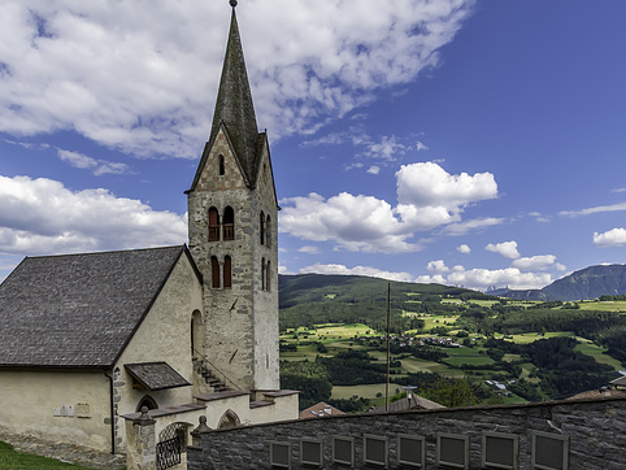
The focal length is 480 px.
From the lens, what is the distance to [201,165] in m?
27.9

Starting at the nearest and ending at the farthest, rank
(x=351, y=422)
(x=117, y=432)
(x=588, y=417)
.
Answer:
(x=588, y=417)
(x=351, y=422)
(x=117, y=432)

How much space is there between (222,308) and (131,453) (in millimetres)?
10499

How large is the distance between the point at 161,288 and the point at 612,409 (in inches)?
772

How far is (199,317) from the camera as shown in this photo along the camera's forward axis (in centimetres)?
2629

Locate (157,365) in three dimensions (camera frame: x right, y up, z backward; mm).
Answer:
(-6887, -5786, -21894)

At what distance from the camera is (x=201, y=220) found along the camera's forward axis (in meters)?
27.4

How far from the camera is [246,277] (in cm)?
2595

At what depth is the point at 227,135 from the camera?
90.2 ft

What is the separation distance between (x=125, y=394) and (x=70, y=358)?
271 centimetres

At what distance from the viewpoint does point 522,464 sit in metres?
8.34

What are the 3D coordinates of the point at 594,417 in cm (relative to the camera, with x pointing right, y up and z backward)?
(439, -284, -737)

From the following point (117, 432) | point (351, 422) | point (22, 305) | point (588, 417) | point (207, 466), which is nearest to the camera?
point (588, 417)

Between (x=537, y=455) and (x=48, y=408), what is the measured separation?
20151mm

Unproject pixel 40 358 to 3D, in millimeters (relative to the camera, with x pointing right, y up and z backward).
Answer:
(-11539, -5241, -21132)

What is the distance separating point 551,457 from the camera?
791cm

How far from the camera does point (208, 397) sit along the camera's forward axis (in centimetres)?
2057

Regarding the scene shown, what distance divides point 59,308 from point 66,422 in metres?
5.82

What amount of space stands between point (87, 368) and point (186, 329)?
5.38 meters

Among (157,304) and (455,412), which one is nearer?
(455,412)

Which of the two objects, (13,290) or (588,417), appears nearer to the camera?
(588,417)

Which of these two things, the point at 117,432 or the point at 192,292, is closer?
the point at 117,432

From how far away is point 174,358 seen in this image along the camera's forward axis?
23.4 m
